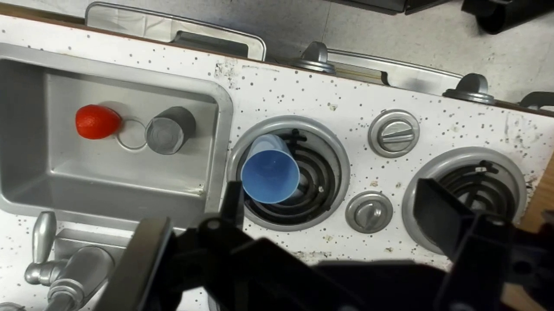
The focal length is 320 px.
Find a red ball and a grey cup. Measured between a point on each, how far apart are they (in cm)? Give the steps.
Red ball: at (97, 122), depth: about 36.2 cm
Grey cup: at (166, 133), depth: about 33.7 cm
Gap across the image: about 8.9 cm
Depth gap = 36.2 - 33.7 = 2.5 cm
Straight-line distance = sqrt(gap across the image^2 + depth gap^2) = sqrt(8.9^2 + 2.5^2) = 9.2 cm
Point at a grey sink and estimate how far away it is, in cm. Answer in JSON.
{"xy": [108, 166], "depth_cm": 41.3}
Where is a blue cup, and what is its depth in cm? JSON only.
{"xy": [270, 177], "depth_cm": 26.0}
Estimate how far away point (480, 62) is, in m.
0.850
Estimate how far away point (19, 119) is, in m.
0.354
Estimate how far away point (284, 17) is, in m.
0.809
